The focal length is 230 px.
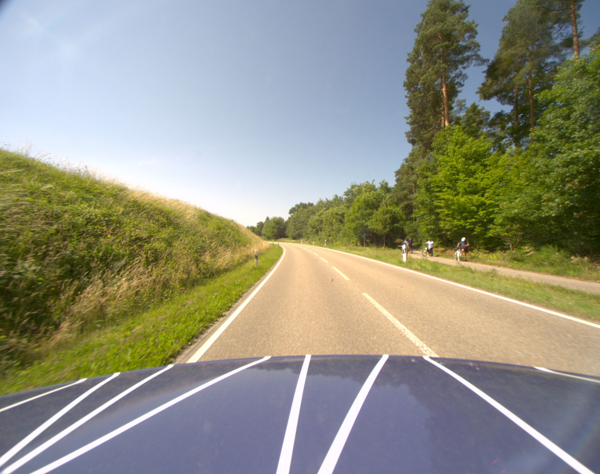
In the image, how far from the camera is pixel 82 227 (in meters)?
6.79

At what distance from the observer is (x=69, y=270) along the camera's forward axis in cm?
545

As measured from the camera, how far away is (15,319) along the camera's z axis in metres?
3.91

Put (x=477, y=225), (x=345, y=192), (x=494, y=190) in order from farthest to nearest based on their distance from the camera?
1. (x=345, y=192)
2. (x=477, y=225)
3. (x=494, y=190)

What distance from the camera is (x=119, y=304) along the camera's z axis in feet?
16.5

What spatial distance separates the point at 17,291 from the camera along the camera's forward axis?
4303 millimetres

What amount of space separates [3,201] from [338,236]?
4357cm

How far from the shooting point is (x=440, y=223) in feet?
68.4

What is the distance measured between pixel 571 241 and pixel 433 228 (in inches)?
457

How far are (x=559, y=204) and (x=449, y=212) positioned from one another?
9.25 meters

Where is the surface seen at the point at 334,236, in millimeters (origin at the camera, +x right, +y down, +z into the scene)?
(7450, -88, 48315)

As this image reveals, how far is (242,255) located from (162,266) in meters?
8.88

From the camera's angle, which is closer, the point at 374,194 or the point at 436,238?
the point at 436,238

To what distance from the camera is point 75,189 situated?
874cm

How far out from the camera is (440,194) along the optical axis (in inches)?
776

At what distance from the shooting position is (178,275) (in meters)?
7.74

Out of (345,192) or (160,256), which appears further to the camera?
(345,192)

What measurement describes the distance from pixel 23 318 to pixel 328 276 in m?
8.43

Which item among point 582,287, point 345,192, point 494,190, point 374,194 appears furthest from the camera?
point 345,192

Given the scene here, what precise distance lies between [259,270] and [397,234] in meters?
30.5

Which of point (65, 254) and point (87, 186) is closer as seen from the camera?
point (65, 254)

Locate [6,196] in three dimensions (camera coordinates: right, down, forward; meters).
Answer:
(-6.22, -0.84, 5.15)

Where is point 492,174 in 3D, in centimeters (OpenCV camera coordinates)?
(1445, -461, 1663)
